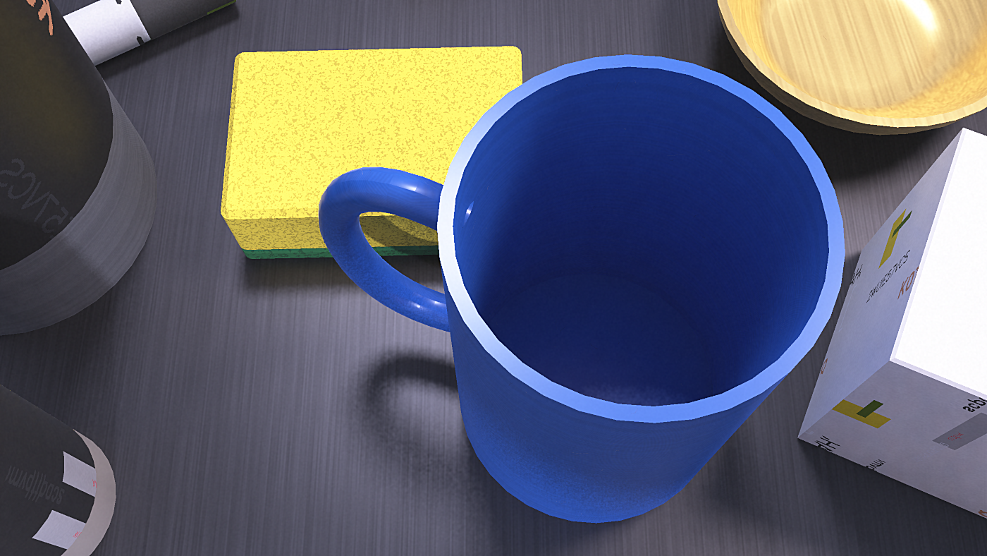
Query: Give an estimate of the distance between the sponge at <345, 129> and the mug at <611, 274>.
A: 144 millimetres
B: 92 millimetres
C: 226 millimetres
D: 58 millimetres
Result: B
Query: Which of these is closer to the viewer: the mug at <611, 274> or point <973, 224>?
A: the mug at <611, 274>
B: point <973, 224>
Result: B
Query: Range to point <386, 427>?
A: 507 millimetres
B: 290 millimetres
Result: B
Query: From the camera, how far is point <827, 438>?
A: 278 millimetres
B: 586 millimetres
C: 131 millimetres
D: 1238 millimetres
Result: A
